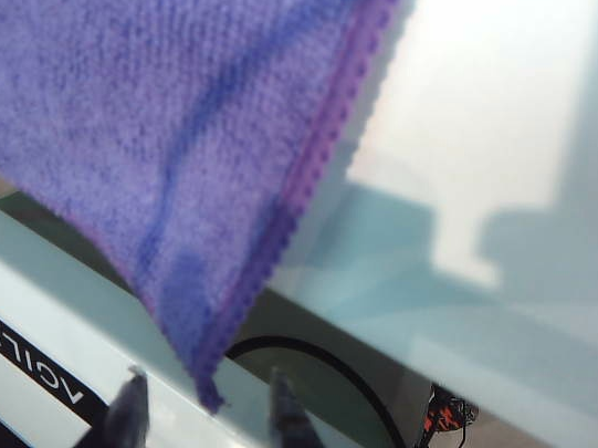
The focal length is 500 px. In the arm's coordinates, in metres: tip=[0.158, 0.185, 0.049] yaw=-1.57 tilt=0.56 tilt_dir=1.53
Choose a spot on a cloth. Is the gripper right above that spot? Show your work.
Cloth: at (118, 83)
Where the gripper would land: (219, 368)
Offset right in the image: about -0.030 m
Offset up in the image: about 0.049 m
Image right, in the arm's axes = (cos(yaw), sin(yaw)) = (cos(-1.57), sin(-1.57)) = (0.001, -1.000)
Image up, in the arm's axes = (-sin(yaw), cos(yaw)) = (1.000, 0.001)
Move = offset right * image right + offset up * image up = -0.030 * (0.001, -1.000) + 0.049 * (1.000, 0.001) = (0.049, 0.030) m
Goal = tip + move = (0.158, 0.185) + (0.049, 0.030) = (0.207, 0.215) m
Length of the move = sqrt(0.049^2 + 0.030^2) = 0.057 m
Lined up (within 0.02 m)? 0.057 >= 0.02, so no
